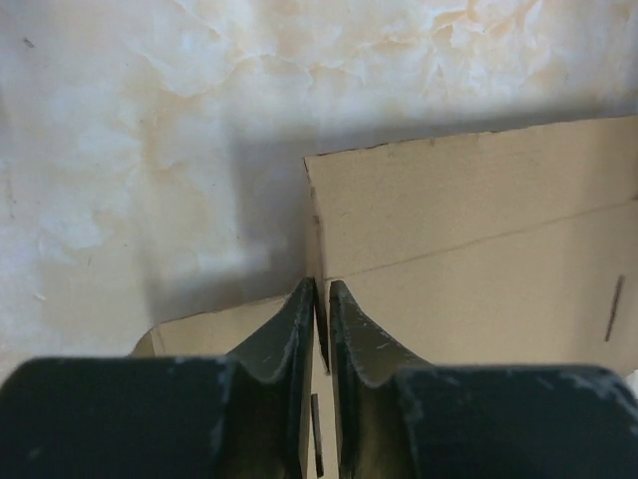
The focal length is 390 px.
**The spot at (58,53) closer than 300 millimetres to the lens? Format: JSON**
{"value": true}

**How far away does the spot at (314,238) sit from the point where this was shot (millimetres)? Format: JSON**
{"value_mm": 191}

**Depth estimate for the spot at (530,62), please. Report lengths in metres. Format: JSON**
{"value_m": 0.227}

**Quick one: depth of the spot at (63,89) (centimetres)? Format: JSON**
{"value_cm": 14.0}

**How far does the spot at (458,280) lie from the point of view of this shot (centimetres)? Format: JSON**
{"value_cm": 23.1}

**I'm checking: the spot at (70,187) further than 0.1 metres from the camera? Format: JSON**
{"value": true}

